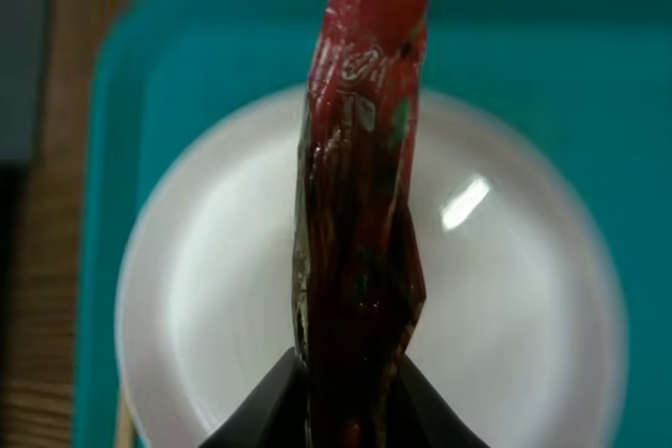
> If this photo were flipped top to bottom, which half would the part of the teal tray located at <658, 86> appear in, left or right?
right
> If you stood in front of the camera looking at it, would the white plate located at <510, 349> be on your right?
no
